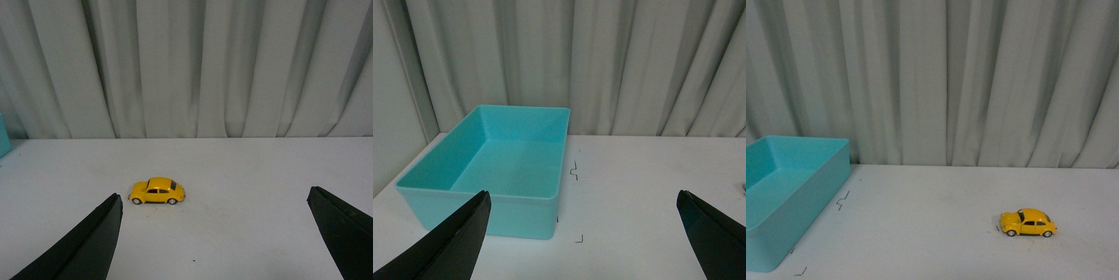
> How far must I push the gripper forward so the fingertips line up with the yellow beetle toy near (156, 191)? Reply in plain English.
About 23.6cm, forward only.
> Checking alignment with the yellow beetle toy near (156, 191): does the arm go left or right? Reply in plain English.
I'd say left.
